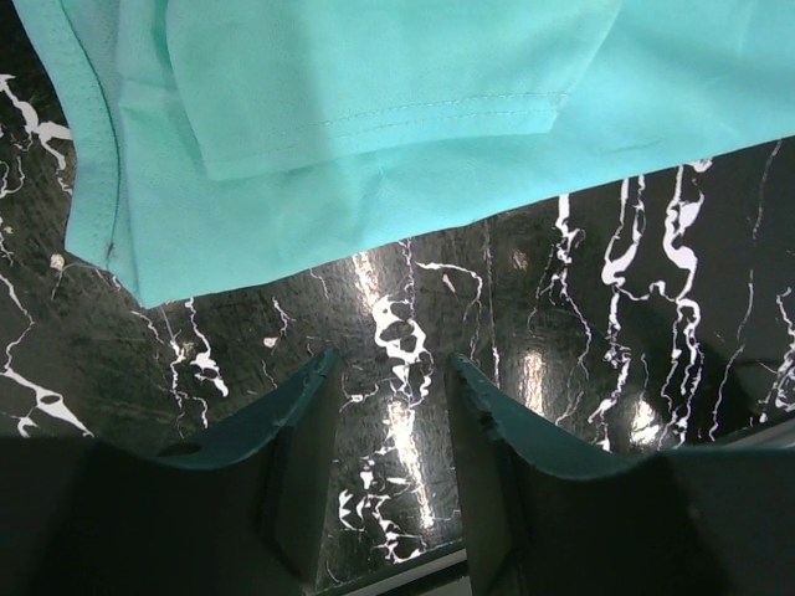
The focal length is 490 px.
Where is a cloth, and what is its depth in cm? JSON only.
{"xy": [263, 142], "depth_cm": 17.7}
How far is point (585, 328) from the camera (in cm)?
28.1
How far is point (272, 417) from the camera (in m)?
0.090
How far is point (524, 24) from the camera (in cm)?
17.3
